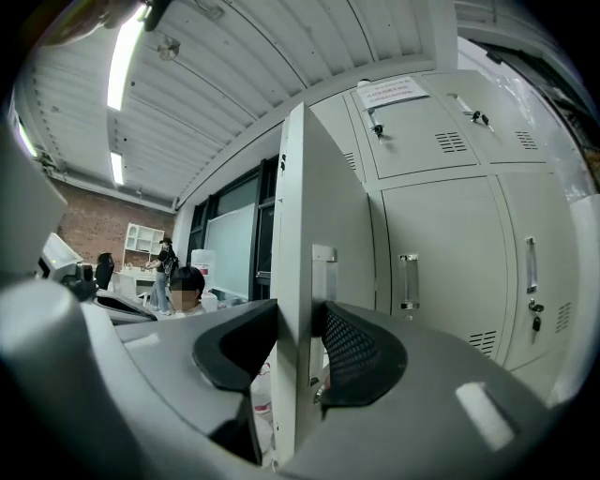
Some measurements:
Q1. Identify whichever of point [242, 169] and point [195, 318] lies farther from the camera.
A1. point [242, 169]

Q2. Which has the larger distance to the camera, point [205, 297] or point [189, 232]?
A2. point [189, 232]

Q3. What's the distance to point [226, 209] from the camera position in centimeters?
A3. 237cm

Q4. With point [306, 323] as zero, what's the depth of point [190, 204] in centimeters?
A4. 291cm

